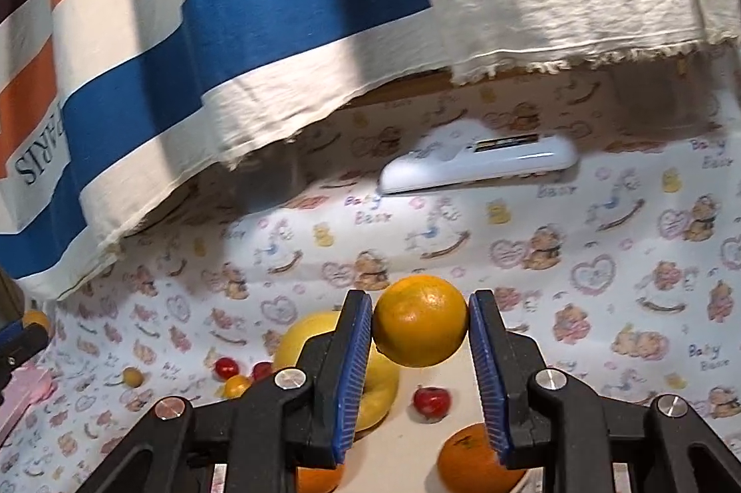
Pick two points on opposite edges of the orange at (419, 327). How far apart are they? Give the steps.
True span ~ 2.8 cm
Opposite edges: (419, 274), (419, 367)
Span in the image = 367 - 274 = 93 px
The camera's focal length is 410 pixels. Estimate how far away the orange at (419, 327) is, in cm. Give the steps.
Depth = focal length * true span / span in the image = 410 * 2.8 / 93 = 12.3 cm
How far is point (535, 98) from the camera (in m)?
0.371
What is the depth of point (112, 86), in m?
0.230
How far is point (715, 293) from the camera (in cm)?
25.7
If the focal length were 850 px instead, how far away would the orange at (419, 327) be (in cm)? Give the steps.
Depth = focal length * true span / span in the image = 850 * 2.8 / 93 = 25.6 cm
